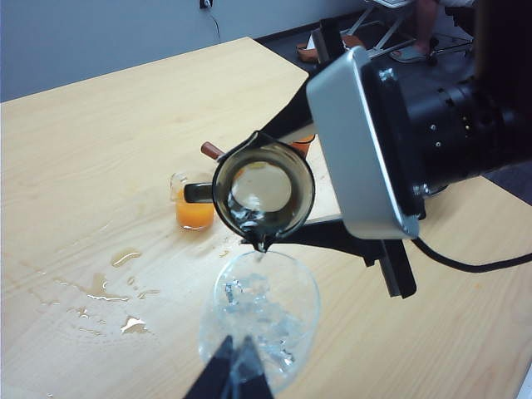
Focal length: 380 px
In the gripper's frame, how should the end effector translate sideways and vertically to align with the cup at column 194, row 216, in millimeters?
left: 95 millimeters, then down: 174 millimeters
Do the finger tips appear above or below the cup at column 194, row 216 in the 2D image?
below
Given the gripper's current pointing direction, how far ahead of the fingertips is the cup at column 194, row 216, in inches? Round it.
about 14 inches
